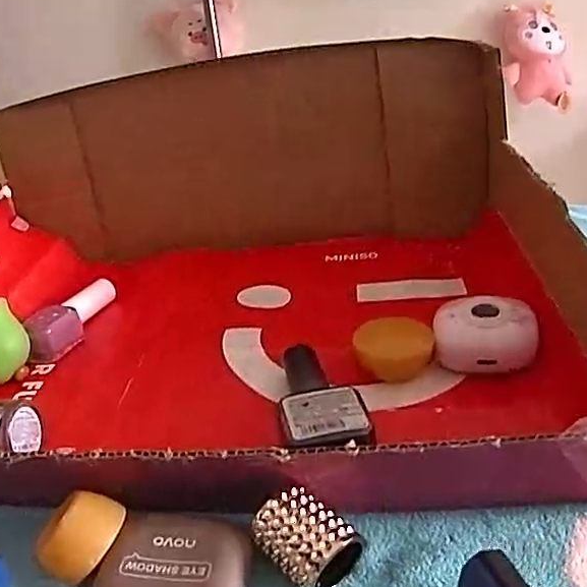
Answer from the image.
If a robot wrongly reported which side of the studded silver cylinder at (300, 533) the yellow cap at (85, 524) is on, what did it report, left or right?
Right

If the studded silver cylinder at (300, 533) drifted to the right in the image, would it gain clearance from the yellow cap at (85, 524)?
Yes

